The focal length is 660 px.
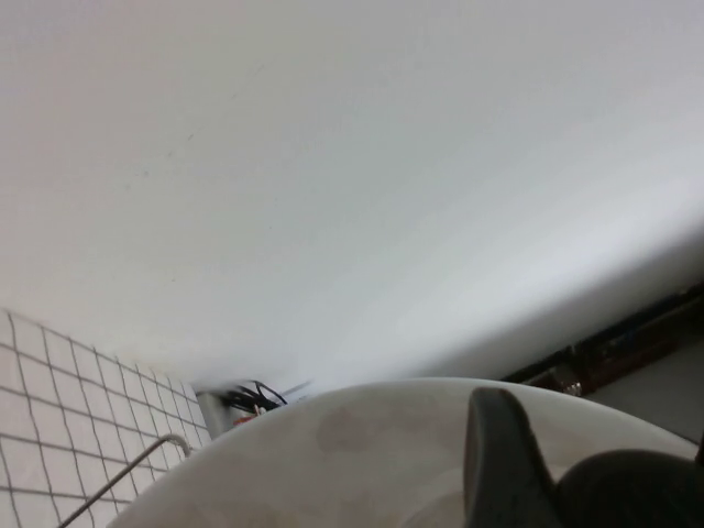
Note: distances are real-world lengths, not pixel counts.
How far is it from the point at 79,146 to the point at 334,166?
0.22 m

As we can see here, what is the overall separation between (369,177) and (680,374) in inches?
119.18

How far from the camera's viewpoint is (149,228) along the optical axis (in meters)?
0.54

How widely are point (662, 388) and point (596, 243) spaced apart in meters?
2.26

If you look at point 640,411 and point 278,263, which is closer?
point 278,263

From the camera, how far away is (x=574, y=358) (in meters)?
3.16

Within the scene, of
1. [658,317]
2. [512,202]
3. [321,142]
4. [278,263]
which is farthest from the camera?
[658,317]

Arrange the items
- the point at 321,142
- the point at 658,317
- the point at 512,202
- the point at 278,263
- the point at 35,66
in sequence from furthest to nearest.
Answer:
the point at 658,317 → the point at 512,202 → the point at 278,263 → the point at 321,142 → the point at 35,66

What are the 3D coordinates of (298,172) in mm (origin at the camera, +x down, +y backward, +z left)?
(-85, -559, 42)

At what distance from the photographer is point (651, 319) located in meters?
3.09

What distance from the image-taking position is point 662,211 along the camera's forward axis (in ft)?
4.11

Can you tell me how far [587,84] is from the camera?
65.0 centimetres

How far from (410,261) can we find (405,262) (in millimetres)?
10

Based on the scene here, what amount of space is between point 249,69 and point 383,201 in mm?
284

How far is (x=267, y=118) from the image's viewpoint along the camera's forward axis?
476 millimetres

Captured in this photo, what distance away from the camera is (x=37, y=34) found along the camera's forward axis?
338 mm

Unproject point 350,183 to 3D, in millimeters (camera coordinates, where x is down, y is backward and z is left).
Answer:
(-83, -616, -2)

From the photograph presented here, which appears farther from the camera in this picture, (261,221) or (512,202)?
(512,202)

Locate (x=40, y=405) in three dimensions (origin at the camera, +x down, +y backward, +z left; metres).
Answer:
(0.115, -0.580, 0.267)

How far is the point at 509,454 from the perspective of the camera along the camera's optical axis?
0.09 metres

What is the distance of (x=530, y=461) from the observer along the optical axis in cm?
8.5

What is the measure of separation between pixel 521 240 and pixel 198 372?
516 mm

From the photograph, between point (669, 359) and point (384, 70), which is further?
point (669, 359)
